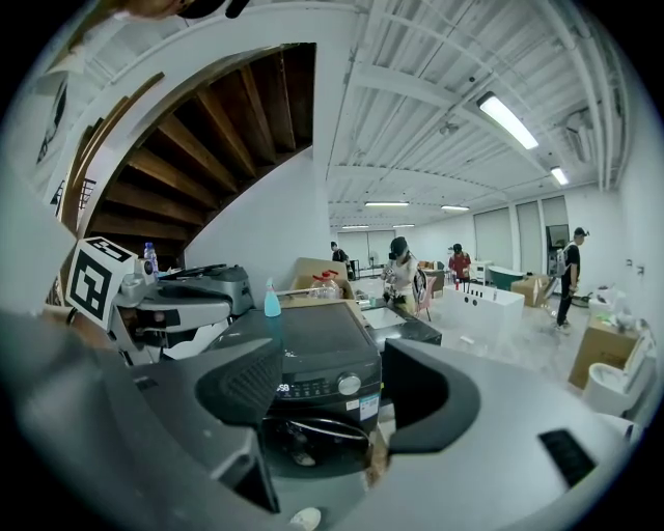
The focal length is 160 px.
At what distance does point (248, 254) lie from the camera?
168.6cm

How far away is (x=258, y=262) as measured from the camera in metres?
1.717

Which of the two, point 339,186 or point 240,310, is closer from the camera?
point 240,310

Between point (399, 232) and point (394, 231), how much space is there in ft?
0.688

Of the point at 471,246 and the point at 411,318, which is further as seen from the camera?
the point at 471,246

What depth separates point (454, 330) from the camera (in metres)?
2.190

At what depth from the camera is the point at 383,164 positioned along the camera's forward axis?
7.687ft

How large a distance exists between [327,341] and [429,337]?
0.766m

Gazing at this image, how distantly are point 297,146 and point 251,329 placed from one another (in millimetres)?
1917

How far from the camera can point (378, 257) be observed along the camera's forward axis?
5.495 meters

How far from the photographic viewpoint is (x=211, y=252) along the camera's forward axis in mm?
1596

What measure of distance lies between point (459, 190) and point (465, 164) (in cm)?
136.0

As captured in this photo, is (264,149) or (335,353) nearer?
(335,353)

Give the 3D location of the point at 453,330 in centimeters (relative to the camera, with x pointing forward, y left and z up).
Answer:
(220.7, -214.4, -119.2)

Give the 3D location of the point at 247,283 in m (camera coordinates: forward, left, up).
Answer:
(1.456, 0.838, -0.214)

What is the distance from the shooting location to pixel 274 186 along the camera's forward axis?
5.480 ft

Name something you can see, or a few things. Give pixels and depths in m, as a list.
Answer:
- blue spray bottle [270, 302]: 0.757 m
- cardboard box [316, 270]: 1.737 m
- lit display [284, 387]: 0.348 m
- dial [350, 385]: 0.358 m
- washing machine [311, 343]: 0.488 m

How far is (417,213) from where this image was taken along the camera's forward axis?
4.625 metres
